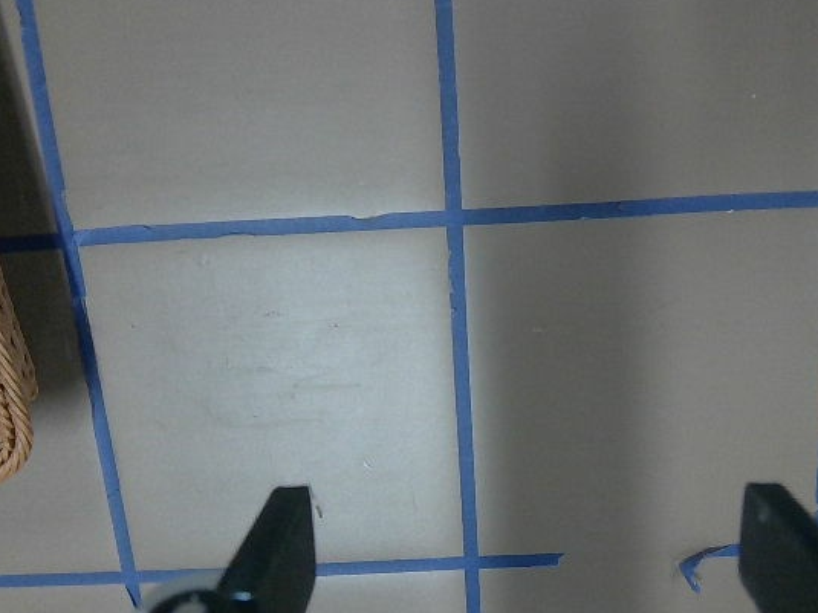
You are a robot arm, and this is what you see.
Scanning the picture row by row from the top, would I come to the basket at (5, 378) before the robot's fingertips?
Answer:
yes
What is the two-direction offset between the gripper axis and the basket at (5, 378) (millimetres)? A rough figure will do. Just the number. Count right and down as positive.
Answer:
(-277, 37)
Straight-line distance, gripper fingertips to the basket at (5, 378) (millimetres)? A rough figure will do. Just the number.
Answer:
361
